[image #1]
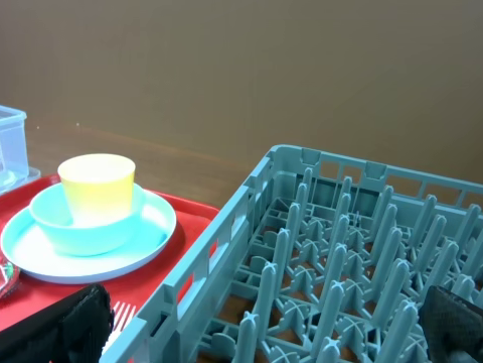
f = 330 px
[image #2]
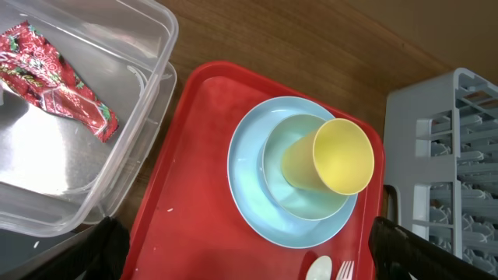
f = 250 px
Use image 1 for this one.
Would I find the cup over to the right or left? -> Left
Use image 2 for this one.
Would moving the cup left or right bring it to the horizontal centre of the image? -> Left
